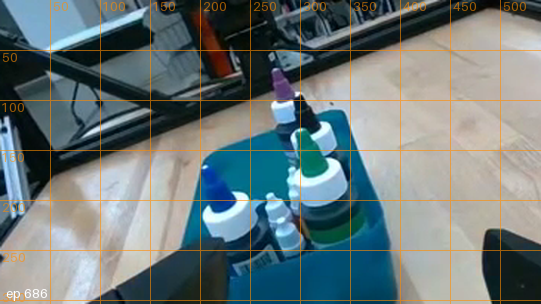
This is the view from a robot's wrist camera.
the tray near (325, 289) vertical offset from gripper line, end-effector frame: 10.6 centimetres down.
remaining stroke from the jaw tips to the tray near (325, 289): 13.4 centimetres.
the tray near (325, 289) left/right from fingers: 0.5 centimetres to the left.
